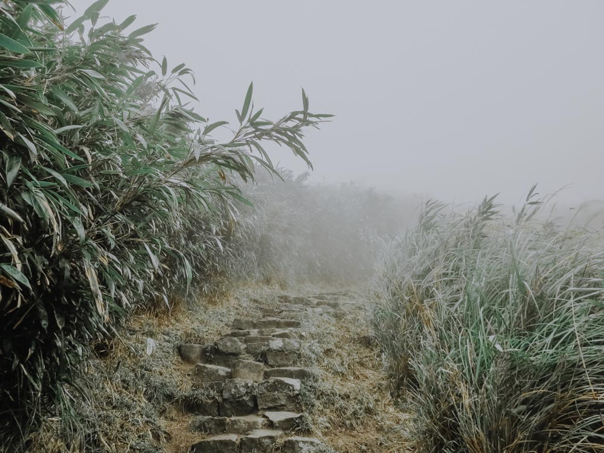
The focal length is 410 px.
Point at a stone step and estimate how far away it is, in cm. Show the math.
Pixel: (228, 424)
Endpoints: (190, 426), (269, 423)
Span in pixels = sqrt((269 - 190)^2 + (426 - 423)^2) = 79 px
True span: about 47.5 cm
Distance from the camera = focal length * true span / span in pixels = 410 * 47.5 / 79 = 246.5 cm
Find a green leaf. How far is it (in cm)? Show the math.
Pixel: (247, 102)
Endpoints: (241, 121), (252, 82)
Span in pixels = sqrt((252 - 241)^2 + (121 - 82)^2) = 41 px
True span: about 17.5 cm
Distance from the camera = focal length * true span / span in pixels = 410 * 17.5 / 41 = 175.0 cm
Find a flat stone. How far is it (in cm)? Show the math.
Pixel: (289, 372)
Endpoints: (264, 372), (312, 374)
Span in pixels = sqrt((312 - 264)^2 + (374 - 372)^2) = 48 px
True span: about 33.4 cm
Distance from the camera = focal length * true span / span in pixels = 410 * 33.4 / 48 = 285.3 cm
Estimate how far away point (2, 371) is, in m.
1.683
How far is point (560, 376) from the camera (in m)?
1.725
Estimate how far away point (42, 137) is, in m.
1.451
